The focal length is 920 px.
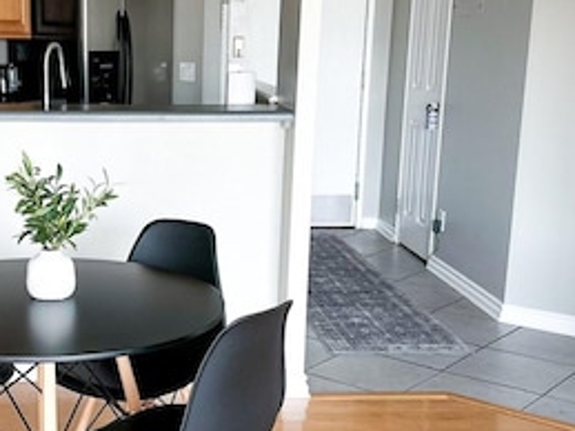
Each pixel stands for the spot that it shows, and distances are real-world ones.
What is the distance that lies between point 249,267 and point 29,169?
1649 mm

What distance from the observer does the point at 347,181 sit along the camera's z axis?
6.71 m

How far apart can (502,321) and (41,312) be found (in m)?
3.15

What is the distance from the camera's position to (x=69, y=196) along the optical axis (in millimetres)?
2284

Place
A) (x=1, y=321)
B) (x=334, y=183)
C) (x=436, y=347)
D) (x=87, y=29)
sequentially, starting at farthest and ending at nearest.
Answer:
(x=334, y=183), (x=87, y=29), (x=436, y=347), (x=1, y=321)

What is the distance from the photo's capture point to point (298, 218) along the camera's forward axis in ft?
11.7

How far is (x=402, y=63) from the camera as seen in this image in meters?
6.23

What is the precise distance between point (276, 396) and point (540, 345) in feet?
8.99

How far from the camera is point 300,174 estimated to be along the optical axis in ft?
11.6

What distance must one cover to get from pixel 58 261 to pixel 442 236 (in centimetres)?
365

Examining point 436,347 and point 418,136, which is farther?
point 418,136

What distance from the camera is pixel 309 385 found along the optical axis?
385 cm

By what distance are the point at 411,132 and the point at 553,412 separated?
2.68 m

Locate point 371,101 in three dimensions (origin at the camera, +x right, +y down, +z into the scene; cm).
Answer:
(56, -79, 656)

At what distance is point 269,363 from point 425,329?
275 cm

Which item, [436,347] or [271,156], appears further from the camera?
[436,347]

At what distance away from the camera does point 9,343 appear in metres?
1.94

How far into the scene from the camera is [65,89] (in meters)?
5.73

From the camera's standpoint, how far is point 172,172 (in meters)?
3.61

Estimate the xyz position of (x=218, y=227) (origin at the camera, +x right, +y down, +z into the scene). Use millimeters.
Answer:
(-281, 49, 3710)

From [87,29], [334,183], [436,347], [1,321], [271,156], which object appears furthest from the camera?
[334,183]

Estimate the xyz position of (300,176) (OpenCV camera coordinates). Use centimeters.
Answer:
(4, -15, 355)
